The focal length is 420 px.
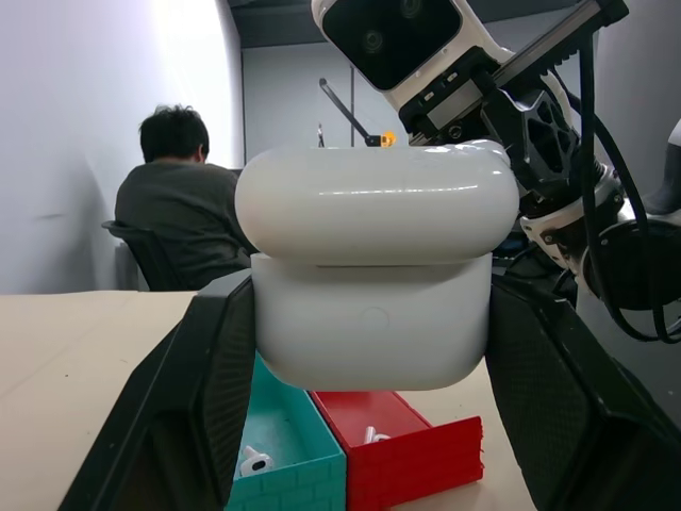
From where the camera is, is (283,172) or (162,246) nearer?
(283,172)

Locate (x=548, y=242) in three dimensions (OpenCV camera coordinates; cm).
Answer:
(12.6, -0.9, 24.1)

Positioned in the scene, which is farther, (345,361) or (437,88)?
(437,88)

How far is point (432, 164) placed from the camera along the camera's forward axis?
3.02 inches

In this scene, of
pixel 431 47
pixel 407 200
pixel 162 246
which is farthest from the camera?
pixel 162 246

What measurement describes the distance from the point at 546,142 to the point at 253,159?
5.06 inches

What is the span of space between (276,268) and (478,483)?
0.844 ft

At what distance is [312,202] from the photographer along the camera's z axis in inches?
2.92

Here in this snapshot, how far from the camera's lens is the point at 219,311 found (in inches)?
2.96

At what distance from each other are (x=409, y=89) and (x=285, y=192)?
11.6 centimetres

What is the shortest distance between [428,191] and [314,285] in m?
0.03

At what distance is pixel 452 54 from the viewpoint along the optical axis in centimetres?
16.0

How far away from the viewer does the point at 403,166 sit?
0.08m

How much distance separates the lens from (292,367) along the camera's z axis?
88mm

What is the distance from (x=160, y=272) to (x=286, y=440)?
0.75m

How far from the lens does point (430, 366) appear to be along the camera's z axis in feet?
0.28

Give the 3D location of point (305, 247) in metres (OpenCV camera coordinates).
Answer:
(-0.005, -0.002, 0.077)

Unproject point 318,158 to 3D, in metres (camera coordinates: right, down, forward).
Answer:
(-0.003, -0.019, 0.080)

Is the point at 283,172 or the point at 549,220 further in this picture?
the point at 549,220

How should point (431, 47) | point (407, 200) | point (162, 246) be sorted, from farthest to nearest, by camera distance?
1. point (162, 246)
2. point (431, 47)
3. point (407, 200)

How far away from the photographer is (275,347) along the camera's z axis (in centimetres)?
8.7

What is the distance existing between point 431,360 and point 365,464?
15.9 centimetres

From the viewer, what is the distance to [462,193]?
0.07 m
